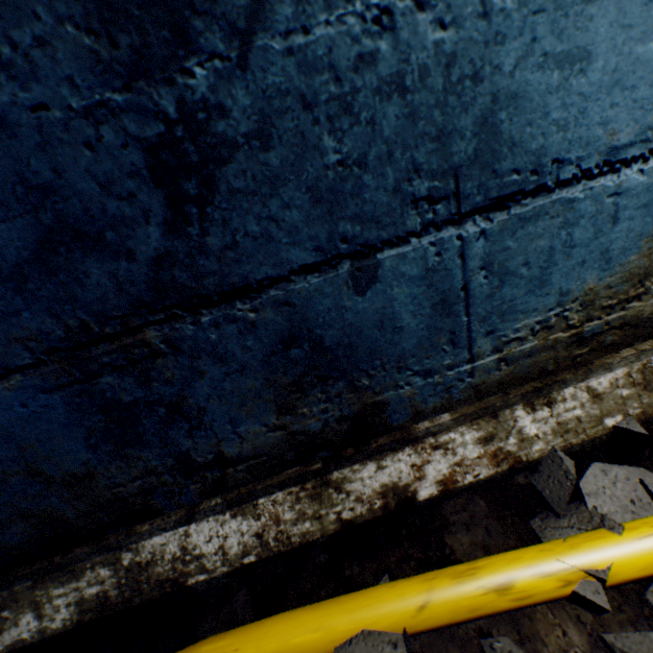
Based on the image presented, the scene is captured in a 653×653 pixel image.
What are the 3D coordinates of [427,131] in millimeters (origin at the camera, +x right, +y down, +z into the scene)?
(155, -299, 516)

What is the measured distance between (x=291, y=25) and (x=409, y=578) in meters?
0.92

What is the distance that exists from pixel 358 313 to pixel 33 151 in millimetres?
528

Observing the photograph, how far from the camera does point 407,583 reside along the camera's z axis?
0.62 m

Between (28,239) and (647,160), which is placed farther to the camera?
(647,160)

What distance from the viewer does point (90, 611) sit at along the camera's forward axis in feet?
2.49

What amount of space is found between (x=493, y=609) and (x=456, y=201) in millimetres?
711

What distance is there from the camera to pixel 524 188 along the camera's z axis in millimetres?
583

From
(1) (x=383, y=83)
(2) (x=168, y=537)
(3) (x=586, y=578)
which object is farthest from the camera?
(2) (x=168, y=537)

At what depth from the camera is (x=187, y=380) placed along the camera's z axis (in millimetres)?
634

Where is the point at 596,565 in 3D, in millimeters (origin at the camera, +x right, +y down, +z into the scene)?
(463, 411, 569)

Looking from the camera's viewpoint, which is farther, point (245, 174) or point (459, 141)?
point (459, 141)

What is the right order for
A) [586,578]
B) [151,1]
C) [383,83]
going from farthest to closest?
[586,578] → [383,83] → [151,1]

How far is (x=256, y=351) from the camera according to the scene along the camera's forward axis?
63 centimetres

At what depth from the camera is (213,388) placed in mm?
652

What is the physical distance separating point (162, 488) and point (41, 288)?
1.59ft

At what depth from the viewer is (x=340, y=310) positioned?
0.63 metres

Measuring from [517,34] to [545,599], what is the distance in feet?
2.96

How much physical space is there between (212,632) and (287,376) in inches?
22.5

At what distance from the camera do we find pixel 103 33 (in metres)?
0.41

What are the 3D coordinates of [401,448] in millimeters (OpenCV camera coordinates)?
(178, 289, 791)

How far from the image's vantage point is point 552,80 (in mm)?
515

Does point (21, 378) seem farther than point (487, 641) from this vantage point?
Yes
